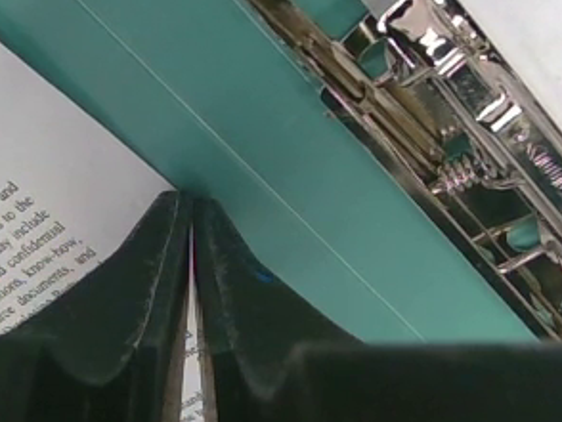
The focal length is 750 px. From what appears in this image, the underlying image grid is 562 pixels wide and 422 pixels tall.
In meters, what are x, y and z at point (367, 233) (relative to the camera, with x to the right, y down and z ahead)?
(0.017, 0.004, 0.151)

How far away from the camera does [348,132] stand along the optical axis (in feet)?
0.449

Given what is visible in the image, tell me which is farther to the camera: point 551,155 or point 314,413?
point 551,155

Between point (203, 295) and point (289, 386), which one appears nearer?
point (289, 386)

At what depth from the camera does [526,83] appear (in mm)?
132

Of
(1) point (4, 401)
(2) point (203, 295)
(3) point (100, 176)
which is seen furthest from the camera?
(3) point (100, 176)

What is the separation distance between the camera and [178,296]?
10.2cm

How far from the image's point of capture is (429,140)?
0.433ft

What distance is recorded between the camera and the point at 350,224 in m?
0.150

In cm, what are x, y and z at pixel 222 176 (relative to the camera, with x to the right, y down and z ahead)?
(-1.1, -0.7, 14.6)

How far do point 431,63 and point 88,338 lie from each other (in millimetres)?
73

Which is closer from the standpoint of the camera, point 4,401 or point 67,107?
point 4,401

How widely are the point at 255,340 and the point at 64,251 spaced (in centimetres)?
9.0

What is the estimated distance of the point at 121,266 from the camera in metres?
0.103

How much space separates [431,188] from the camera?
0.449ft

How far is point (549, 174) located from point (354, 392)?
0.109 m

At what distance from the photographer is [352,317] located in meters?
0.166

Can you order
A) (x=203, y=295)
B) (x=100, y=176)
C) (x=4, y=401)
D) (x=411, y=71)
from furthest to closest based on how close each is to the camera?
1. (x=100, y=176)
2. (x=411, y=71)
3. (x=203, y=295)
4. (x=4, y=401)

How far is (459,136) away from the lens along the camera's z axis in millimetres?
131

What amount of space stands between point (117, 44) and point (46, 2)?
0.014m

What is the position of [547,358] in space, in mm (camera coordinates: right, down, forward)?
(11, 6, 35)

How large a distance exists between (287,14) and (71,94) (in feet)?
0.148

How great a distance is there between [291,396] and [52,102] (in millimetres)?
116
